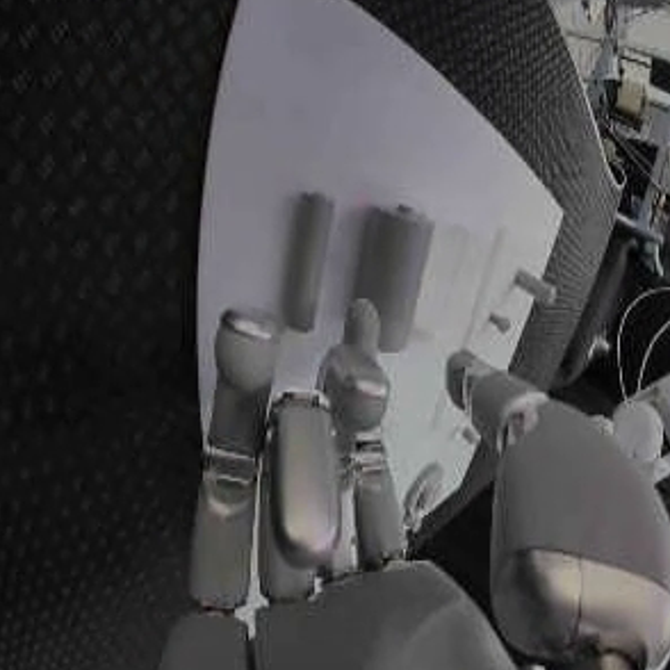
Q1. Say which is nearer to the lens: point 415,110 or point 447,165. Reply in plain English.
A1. From the camera's viewpoint, the closer of point 415,110 and point 447,165 is point 415,110.

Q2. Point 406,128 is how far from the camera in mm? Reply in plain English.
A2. The distance from the camera to point 406,128 is 148 mm.

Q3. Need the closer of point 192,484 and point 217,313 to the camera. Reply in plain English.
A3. Between point 192,484 and point 217,313, the one more in the foreground is point 217,313.

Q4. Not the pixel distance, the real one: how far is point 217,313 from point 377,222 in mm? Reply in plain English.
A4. Between point 217,313 and point 377,222, the distance is 83 mm.

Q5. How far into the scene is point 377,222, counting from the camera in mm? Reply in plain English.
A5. The distance between the lens and point 377,222 is 151 mm.

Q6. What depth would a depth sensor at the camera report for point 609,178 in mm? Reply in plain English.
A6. Point 609,178 has a depth from the camera of 383 mm.

